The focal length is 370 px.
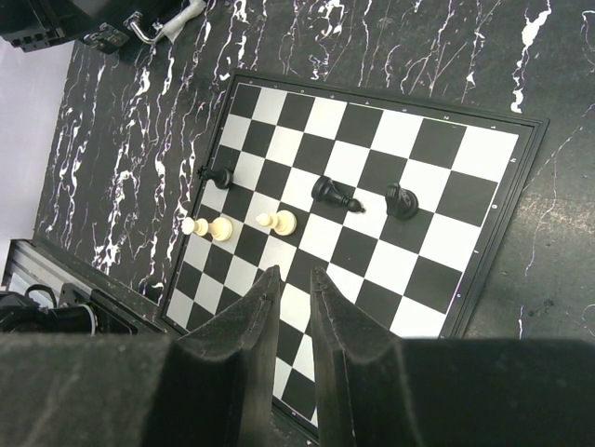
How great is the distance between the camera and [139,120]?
0.530 meters

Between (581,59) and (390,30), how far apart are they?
0.156 metres

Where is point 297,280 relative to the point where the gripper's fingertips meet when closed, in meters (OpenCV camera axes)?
(0.001, 0.031, 0.198)

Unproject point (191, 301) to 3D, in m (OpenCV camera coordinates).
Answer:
(-0.122, 0.085, 0.419)

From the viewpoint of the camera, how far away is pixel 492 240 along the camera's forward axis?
0.873 ft

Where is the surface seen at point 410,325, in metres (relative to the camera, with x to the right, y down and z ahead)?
(0.090, 0.079, 0.291)

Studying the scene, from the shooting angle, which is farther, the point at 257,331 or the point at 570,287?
the point at 570,287

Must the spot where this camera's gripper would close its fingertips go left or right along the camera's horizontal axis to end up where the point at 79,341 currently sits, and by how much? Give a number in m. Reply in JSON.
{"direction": "left", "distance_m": 0.019}

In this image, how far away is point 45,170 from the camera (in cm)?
69.5

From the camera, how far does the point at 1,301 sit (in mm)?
439

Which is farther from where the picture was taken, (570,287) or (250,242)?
(250,242)

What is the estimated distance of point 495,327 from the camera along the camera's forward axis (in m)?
0.277

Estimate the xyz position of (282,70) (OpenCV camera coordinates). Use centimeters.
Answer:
(-1.8, -17.3, 40.2)

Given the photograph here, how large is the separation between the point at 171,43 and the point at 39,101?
32.5 cm

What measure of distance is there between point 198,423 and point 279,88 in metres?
0.375

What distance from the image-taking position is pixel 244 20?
1.435 feet

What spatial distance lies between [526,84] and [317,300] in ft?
0.909

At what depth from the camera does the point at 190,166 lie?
467 millimetres

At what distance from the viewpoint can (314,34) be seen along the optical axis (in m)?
0.384

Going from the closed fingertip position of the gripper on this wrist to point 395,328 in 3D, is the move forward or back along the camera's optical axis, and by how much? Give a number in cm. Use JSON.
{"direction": "forward", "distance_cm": 14.8}

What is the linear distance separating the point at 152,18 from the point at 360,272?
0.474 m

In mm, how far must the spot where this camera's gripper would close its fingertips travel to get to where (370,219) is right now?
179

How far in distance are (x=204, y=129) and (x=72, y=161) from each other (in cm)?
31.5

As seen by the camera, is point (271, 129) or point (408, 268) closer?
point (408, 268)

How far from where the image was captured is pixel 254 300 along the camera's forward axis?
0.341ft

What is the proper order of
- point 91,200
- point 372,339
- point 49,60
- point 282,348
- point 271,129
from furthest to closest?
1. point 49,60
2. point 91,200
3. point 271,129
4. point 282,348
5. point 372,339

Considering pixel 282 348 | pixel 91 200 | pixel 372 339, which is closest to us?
pixel 372 339
